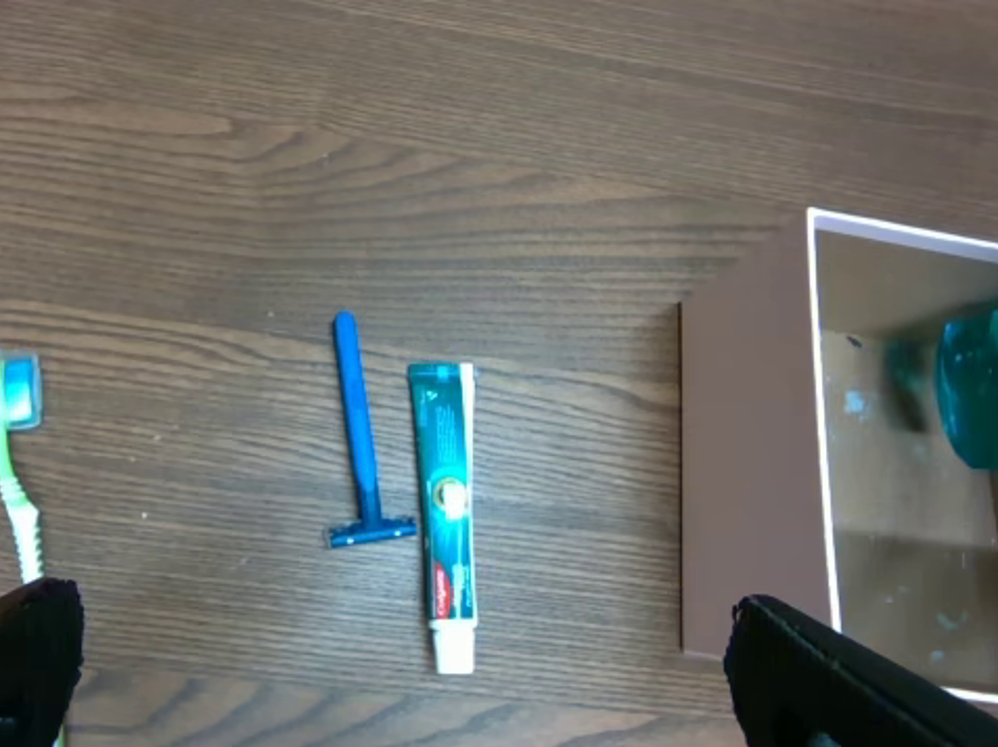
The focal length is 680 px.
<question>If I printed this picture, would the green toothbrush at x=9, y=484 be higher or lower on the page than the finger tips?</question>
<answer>The green toothbrush at x=9, y=484 is higher in the picture.</answer>
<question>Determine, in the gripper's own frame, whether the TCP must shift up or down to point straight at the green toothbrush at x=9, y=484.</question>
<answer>For pointing at the green toothbrush at x=9, y=484, the required vertical shift in gripper coordinates is down.</answer>
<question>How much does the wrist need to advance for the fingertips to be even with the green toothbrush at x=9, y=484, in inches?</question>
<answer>Close to 6.9 in.</answer>
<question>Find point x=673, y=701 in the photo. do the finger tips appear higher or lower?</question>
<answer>The finger tips are higher in the photo.</answer>
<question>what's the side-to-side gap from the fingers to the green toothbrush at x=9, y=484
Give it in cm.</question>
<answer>17.3 cm left to line up with the green toothbrush at x=9, y=484.</answer>
